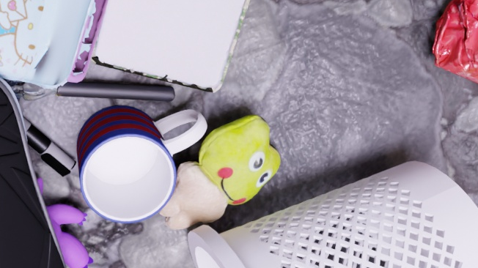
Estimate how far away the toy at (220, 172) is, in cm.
57.1
